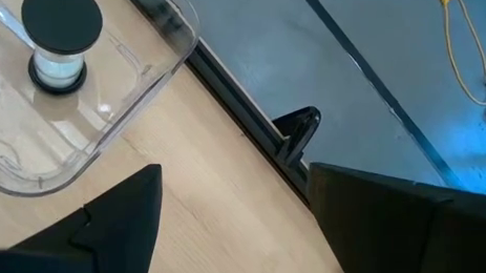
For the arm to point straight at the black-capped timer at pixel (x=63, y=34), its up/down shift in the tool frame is 3 centimeters up.
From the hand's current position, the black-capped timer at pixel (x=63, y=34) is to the left.
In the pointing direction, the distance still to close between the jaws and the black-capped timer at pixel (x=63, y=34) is 12 centimeters.
